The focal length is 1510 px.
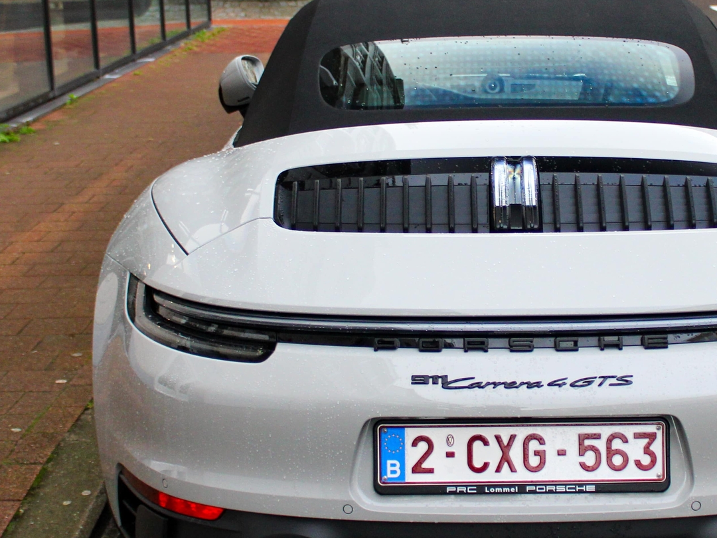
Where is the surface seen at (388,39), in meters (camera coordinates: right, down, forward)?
(0.09, -0.66, 4.34)

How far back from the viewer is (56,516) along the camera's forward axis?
164 inches

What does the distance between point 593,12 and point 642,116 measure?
722mm

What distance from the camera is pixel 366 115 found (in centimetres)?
390

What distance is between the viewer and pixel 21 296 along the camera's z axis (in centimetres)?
641

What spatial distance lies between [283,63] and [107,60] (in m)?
10.4

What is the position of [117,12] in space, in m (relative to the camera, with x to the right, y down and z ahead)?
(-2.33, -2.50, 14.90)

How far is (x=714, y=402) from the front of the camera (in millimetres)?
2889

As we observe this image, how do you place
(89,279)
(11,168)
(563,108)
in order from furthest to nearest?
(11,168) > (89,279) > (563,108)

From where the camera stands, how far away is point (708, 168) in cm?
332

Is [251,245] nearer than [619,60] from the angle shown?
Yes

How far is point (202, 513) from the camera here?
3.13 m

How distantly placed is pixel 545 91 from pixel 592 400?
4.27ft

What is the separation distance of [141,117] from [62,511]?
305 inches

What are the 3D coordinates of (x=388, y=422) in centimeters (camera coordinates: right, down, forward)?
(6, 30, 295)

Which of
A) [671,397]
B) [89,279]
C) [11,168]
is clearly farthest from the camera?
[11,168]

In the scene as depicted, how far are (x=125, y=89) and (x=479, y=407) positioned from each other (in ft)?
36.0

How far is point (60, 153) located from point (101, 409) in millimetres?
6914

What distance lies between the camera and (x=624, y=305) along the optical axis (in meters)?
2.92

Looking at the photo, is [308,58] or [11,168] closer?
[308,58]

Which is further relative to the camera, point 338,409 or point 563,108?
point 563,108

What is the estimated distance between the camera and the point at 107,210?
8129mm

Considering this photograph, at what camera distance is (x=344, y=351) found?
297 cm
